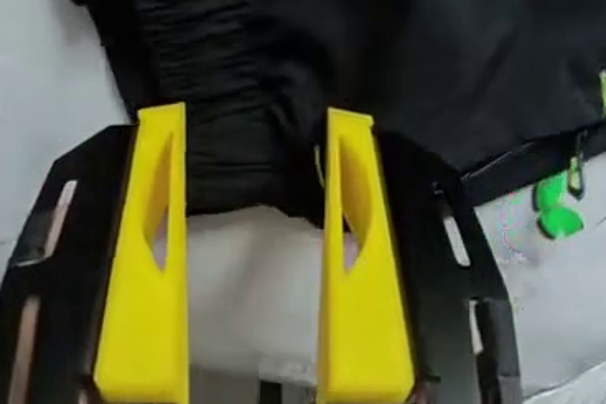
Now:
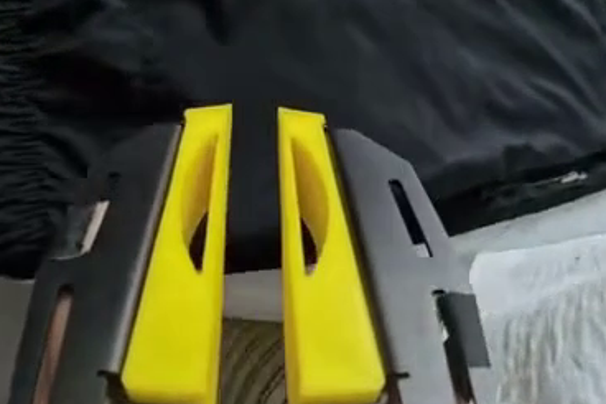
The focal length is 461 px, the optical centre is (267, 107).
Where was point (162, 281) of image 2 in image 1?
moved
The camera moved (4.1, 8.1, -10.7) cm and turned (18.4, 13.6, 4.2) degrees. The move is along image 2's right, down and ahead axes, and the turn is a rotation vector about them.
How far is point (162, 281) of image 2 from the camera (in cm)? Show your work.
Match in image 1: it moved, so can't triangulate
Depth by eye: about 7.5 cm
